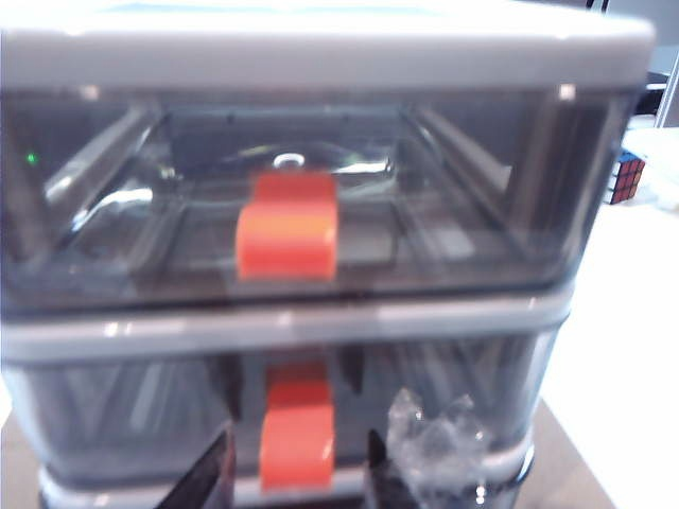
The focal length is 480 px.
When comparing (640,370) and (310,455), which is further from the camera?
(640,370)

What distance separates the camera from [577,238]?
0.11 meters

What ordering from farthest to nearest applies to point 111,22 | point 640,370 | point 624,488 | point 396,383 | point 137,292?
point 640,370, point 624,488, point 396,383, point 137,292, point 111,22

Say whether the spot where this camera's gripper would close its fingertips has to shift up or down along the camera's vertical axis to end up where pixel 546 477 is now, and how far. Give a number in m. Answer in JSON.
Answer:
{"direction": "down", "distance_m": 0.048}

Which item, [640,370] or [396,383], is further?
[640,370]

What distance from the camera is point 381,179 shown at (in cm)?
10.0

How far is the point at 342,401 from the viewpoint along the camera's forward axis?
12.2cm

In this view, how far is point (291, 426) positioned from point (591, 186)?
0.09 metres

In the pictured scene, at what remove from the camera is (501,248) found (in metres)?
0.11

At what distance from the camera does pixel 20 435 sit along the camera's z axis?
19.8cm

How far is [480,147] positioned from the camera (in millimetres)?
101

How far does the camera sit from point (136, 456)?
11.9cm

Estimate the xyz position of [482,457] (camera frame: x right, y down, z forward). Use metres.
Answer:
(0.037, 0.056, 0.135)

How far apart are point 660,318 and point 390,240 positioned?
43.9 centimetres

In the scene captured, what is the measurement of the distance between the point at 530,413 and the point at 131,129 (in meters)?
0.12

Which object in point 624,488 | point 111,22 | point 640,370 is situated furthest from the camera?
point 640,370

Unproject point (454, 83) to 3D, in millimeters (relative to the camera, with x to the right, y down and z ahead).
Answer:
(20, -32, 89)

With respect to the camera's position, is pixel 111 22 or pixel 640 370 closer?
pixel 111 22

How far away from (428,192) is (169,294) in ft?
0.19

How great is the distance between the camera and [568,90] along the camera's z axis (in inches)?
3.75

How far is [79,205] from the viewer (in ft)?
0.30

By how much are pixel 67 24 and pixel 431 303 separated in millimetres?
86

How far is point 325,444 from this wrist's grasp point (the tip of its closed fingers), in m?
0.01

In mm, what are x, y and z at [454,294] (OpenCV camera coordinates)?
(25, 9, 111)

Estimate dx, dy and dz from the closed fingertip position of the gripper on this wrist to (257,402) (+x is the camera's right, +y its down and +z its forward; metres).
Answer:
(-0.013, -0.002, 0.022)

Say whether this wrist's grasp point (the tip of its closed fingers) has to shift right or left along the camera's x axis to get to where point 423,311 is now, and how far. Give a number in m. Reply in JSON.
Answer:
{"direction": "right", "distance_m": 0.026}
